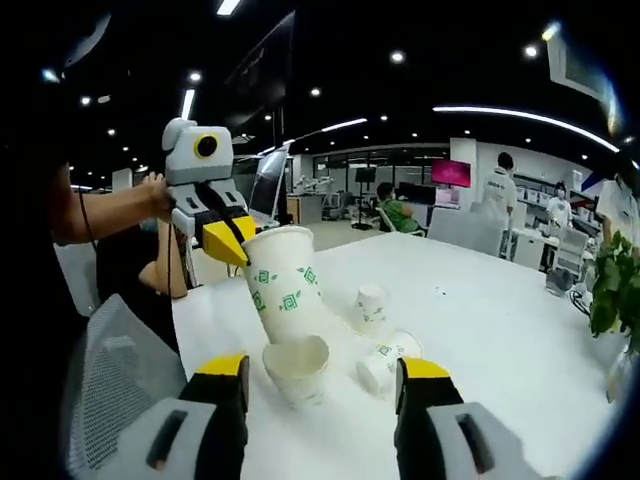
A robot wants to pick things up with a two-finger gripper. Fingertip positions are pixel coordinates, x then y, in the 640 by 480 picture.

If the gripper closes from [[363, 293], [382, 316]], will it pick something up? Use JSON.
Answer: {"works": true}

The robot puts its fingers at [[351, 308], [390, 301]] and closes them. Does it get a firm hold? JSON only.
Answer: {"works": true}

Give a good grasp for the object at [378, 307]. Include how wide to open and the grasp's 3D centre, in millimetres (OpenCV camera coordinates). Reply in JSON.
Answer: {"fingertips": [[350, 302], [392, 306]], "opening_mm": 81, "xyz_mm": [95, 90, 383]}

